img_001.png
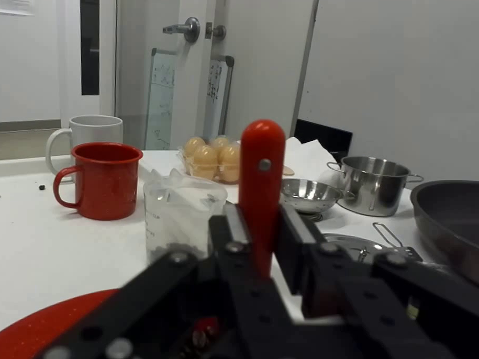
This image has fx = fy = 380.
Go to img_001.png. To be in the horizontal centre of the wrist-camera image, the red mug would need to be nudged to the right.
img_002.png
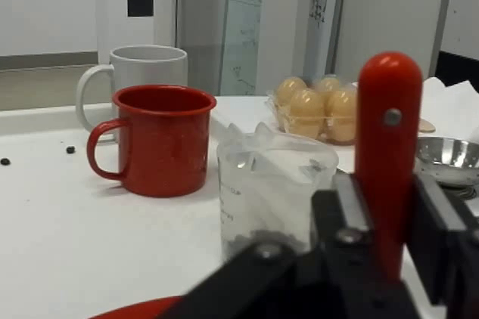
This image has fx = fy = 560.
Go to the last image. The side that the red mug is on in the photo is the left.
